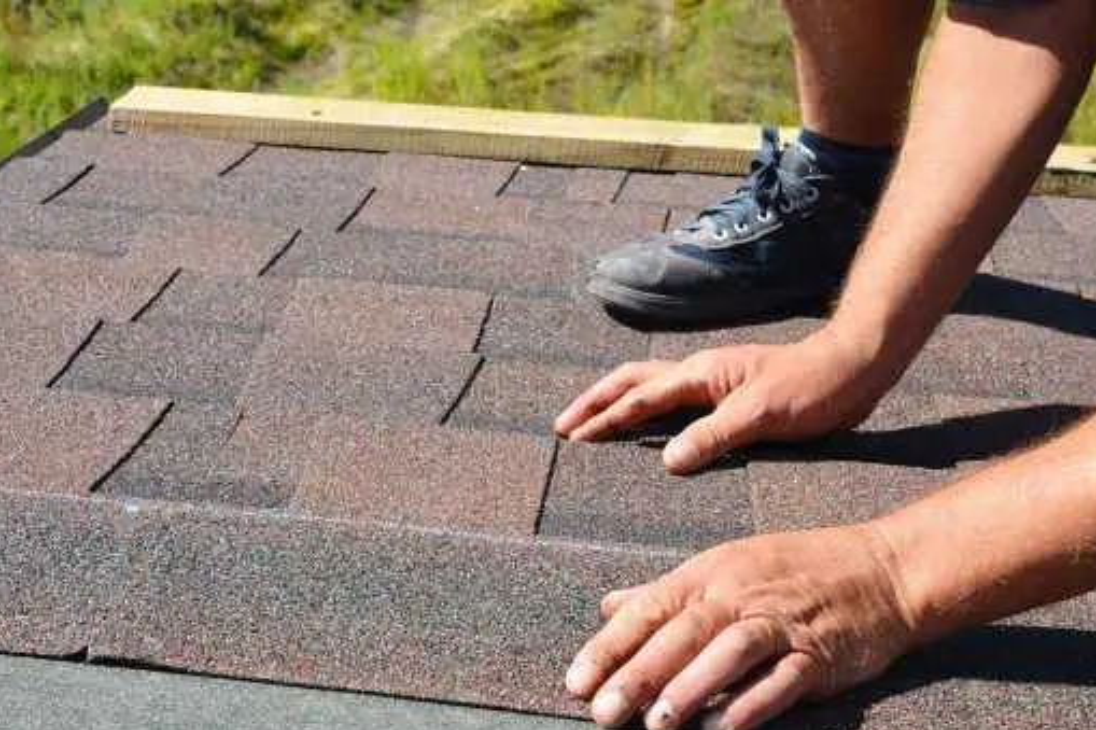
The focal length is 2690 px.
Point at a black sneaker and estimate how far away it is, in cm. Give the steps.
Location: (743, 250)
Edges: (606, 309), (879, 186)
Apparent size = √((879 − 606)² + (309 − 186)²) = 299 px
Real size ≈ 24.0 cm
Distance = focal length × real size / apparent size = 2690 × 24.0 / 299 = 215.9 cm
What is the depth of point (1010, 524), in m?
1.571
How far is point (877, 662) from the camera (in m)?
1.617
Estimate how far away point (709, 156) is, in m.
2.539
